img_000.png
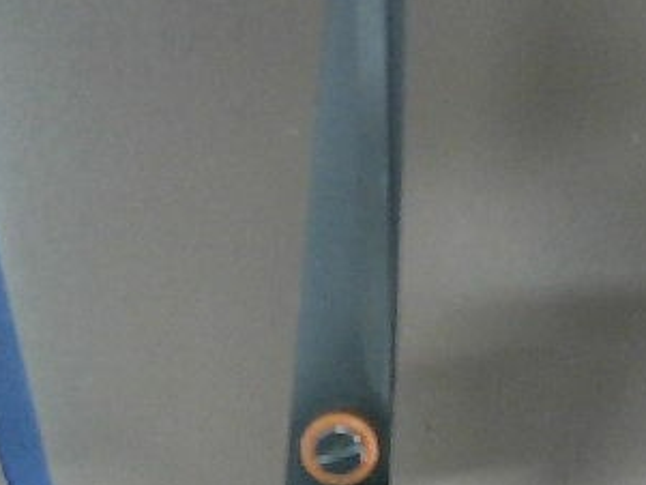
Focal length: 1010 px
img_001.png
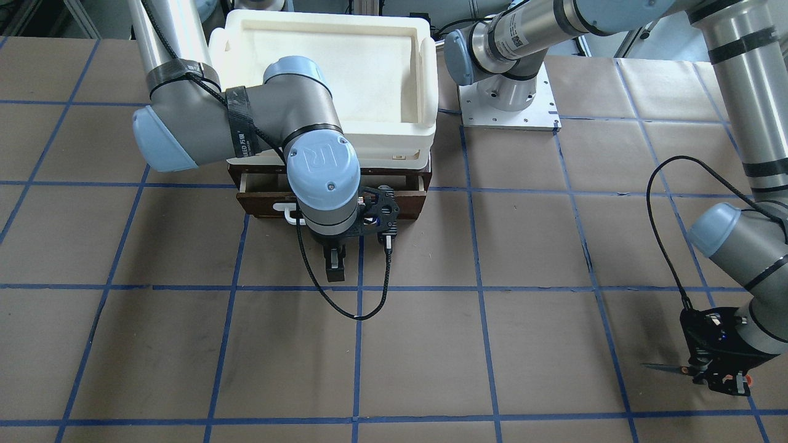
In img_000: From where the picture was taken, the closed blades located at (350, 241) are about 13.3 cm away.
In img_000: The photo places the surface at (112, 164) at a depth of 16.3 cm.
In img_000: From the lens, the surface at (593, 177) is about 15.9 cm away.
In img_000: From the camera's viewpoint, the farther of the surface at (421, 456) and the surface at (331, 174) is the surface at (421, 456).
